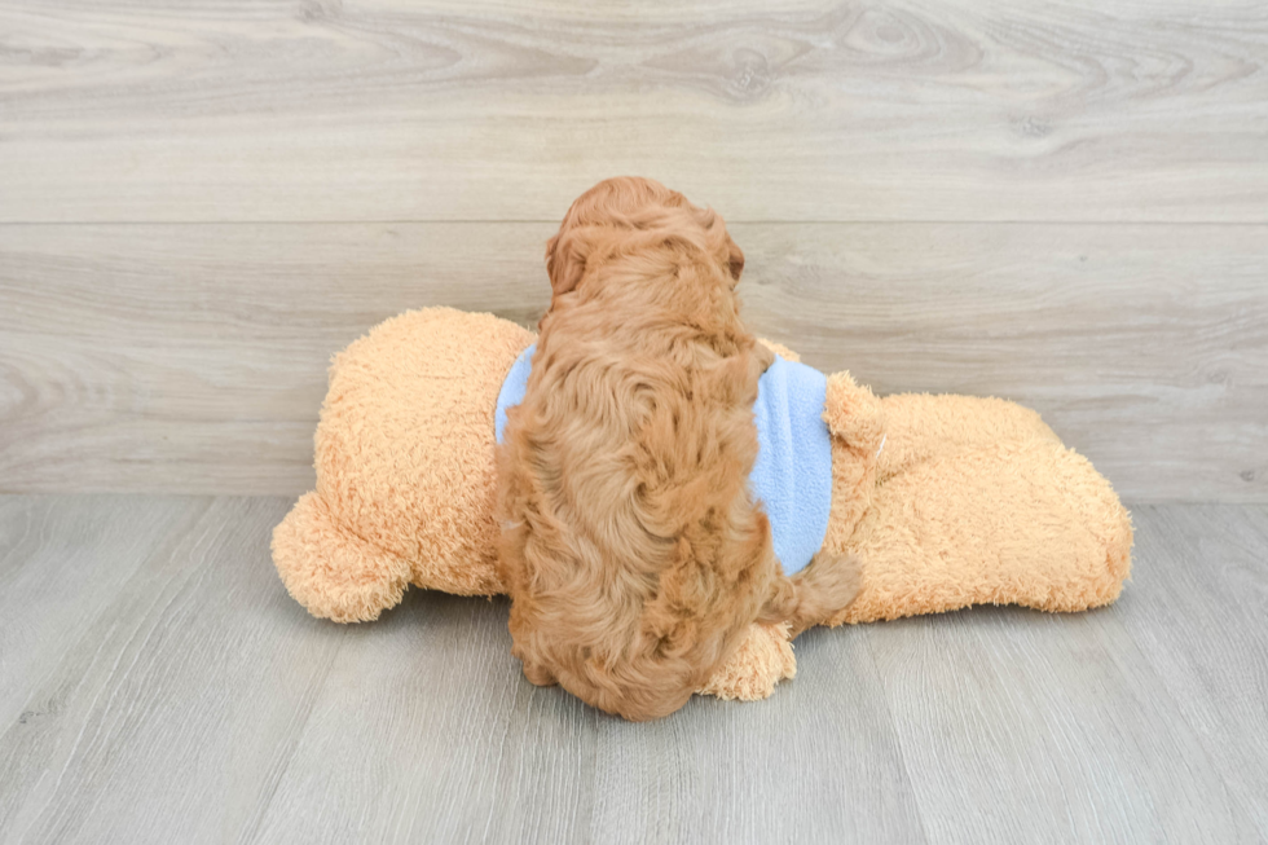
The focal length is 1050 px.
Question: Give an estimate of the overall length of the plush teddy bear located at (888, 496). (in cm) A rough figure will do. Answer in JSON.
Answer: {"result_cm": 40}

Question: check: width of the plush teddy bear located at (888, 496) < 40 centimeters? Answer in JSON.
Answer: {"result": true}

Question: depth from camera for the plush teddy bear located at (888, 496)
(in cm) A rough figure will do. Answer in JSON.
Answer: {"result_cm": 54}

